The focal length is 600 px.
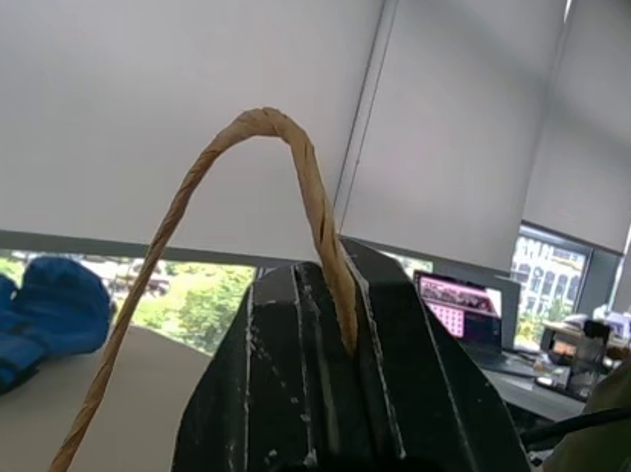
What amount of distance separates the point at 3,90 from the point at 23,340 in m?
0.452

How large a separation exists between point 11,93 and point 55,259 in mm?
328

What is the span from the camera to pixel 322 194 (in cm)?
7.8

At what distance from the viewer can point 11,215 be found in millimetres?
890

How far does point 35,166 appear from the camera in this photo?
0.911 m

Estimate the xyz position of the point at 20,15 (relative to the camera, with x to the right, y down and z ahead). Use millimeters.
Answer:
(-436, -329, 857)

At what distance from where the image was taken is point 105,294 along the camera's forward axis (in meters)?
0.727

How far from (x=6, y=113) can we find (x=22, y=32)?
124 mm

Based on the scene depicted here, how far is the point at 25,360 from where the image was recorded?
551 mm

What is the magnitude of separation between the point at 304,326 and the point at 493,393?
22 mm

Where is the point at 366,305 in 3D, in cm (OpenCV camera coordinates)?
(0.6, 0.8, 7.1)

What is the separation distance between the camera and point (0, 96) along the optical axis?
84.9 centimetres

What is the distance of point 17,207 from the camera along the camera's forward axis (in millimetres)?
897

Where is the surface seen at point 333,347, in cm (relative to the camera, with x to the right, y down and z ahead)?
(0.2, 1.3, 6.9)

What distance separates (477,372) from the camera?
6.7cm

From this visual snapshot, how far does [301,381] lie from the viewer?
64 mm
